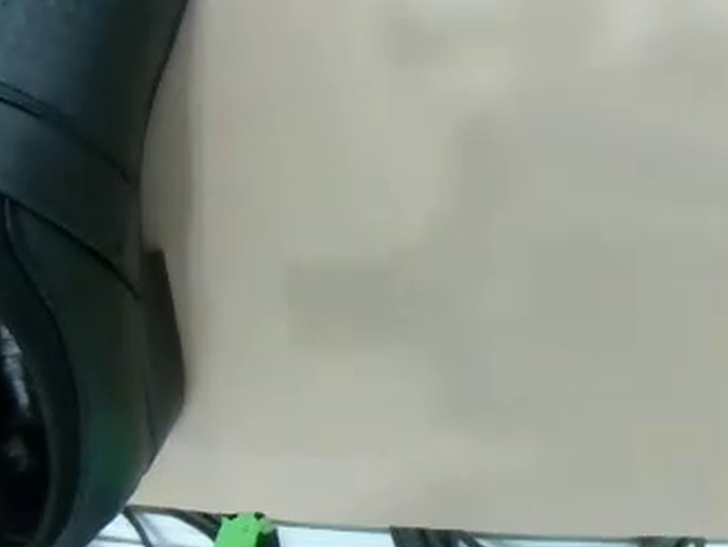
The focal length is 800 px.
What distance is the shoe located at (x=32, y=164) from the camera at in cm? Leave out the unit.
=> 17.9
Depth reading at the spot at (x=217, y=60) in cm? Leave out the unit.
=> 23.8
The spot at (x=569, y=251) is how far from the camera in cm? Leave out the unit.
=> 23.5
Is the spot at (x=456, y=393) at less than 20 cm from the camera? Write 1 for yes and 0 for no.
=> 0
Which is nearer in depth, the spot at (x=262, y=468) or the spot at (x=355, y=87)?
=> spot at (x=355, y=87)
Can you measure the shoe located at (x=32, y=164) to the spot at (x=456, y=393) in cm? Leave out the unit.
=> 15.2
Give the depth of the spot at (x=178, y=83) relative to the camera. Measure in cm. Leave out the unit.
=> 24.4
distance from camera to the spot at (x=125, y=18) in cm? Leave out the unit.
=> 20.2
